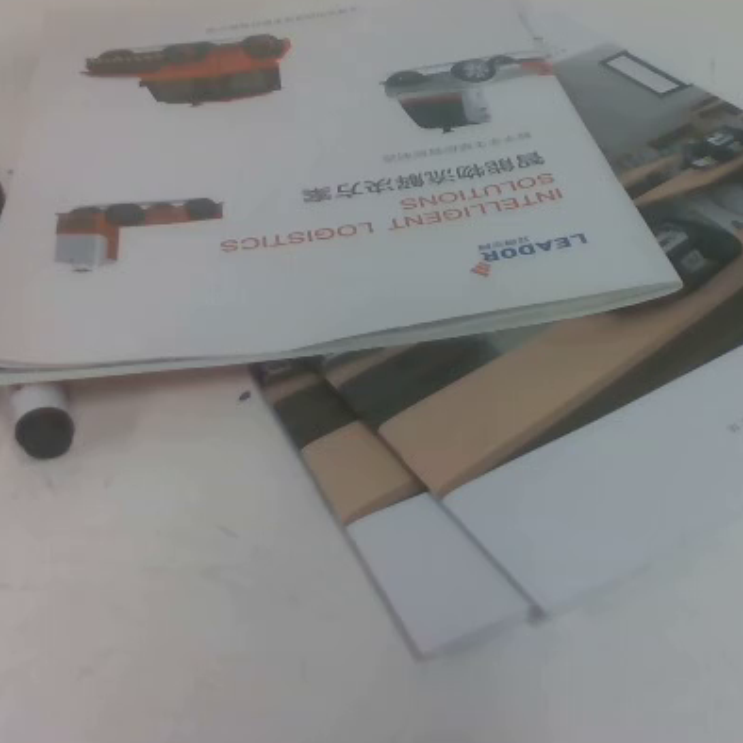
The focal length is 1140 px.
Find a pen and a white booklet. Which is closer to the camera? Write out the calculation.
Pen: at (42, 421), depth ≈ 32.7 cm
White booklet: at (368, 174), depth ≈ 44.1 cm
Compare the depths: 32.7 < 44.1
Closer: pen
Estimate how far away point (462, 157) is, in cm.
44.9
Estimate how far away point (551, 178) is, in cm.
43.4
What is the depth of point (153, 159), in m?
0.457
